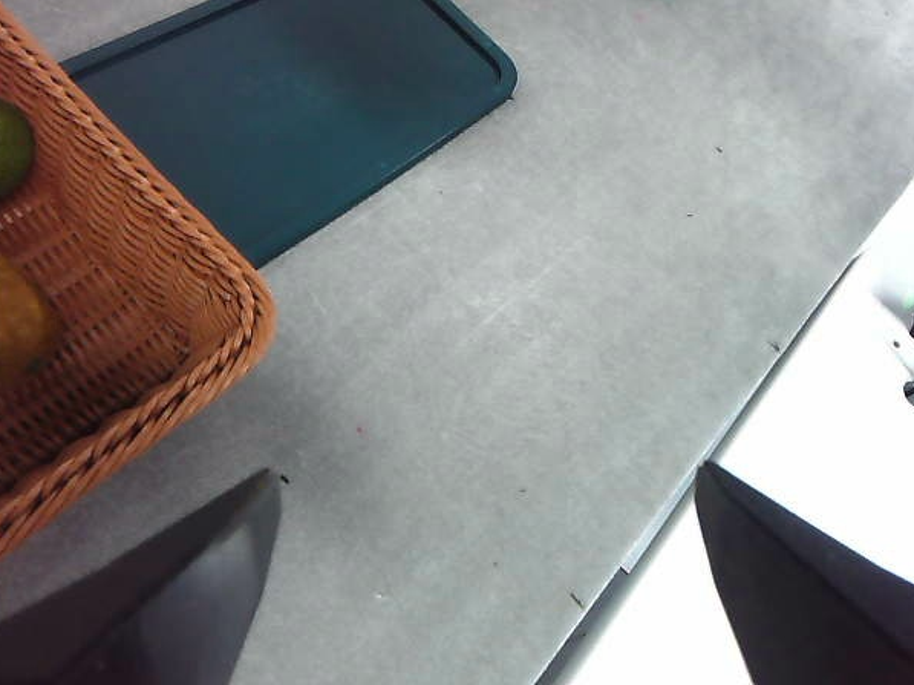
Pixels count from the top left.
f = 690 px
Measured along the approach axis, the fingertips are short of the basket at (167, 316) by 21.6 centimetres.
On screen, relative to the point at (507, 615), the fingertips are higher.
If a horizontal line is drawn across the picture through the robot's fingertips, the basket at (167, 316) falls above it.
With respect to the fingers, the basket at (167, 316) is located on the left.
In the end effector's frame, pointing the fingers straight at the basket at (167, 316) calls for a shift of 15.9 centimetres to the left and 4.8 centimetres down.
